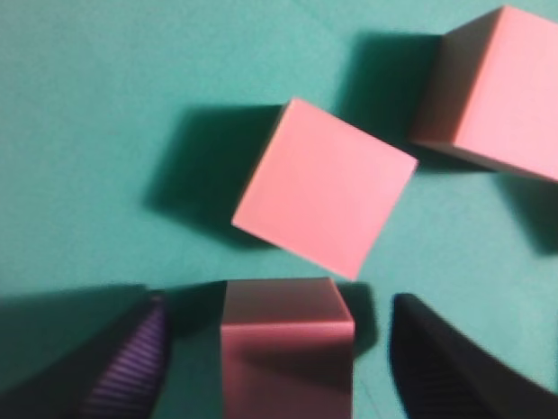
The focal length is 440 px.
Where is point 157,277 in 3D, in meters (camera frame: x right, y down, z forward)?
(-0.034, 0.019, 0.127)

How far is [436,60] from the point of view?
11.8 centimetres

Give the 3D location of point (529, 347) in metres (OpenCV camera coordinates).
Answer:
(0.077, 0.042, 0.139)

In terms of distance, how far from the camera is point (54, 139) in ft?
0.393

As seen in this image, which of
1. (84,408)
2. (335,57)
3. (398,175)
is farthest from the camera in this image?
(335,57)

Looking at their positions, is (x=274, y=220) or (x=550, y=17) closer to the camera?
(x=274, y=220)

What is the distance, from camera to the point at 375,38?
119 mm

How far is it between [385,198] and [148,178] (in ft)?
0.215

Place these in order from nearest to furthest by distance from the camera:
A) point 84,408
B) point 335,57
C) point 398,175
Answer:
point 84,408 → point 398,175 → point 335,57

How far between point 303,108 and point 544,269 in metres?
0.095

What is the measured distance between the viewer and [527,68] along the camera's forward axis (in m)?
0.093

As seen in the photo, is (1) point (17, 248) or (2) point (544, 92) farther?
(1) point (17, 248)

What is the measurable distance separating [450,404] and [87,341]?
0.231 ft

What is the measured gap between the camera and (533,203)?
131 millimetres

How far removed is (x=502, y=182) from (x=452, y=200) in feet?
0.051

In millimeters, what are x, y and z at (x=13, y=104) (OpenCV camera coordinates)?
(-71, -28, 118)

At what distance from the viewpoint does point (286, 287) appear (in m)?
0.122

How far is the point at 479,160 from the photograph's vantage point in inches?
4.41

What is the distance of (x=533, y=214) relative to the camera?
0.431ft

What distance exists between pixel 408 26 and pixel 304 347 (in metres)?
0.088

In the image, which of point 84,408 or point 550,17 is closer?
point 84,408

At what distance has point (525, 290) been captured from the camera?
0.136 m

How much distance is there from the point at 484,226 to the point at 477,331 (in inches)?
1.28
